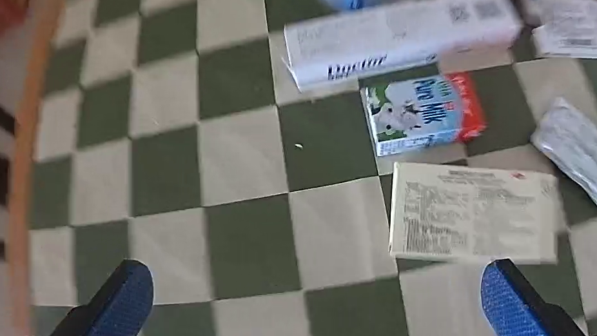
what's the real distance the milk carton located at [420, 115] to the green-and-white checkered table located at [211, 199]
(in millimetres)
It comes to 179 millimetres.
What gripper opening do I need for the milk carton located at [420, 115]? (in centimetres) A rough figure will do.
I'd put it at 6 centimetres.
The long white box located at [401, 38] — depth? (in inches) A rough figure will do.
Roughly 12 inches from the viewpoint.
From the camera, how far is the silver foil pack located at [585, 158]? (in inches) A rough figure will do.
I'd say 11 inches.
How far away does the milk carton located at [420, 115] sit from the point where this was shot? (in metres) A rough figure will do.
0.29 metres, roughly.
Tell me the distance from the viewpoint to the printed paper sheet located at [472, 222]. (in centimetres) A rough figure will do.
About 28 centimetres from the camera.
